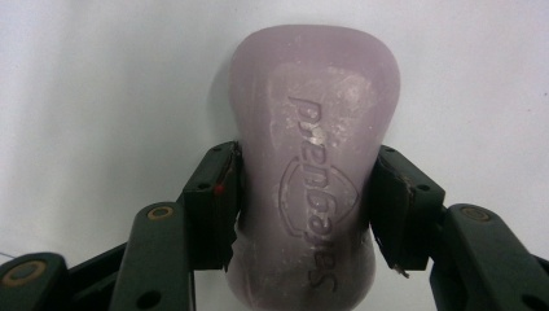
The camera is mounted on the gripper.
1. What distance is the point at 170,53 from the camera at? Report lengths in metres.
0.099 m
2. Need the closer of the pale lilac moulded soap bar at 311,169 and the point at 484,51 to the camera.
the pale lilac moulded soap bar at 311,169
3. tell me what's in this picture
a pale purple bar of soap with raised or pressed lettering sits between two black gripper fingers over a plain whitish surface.
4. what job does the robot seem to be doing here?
it looks like it's grasping a bar of soap.
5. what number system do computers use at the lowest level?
binary
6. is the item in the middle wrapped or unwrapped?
unwrapped
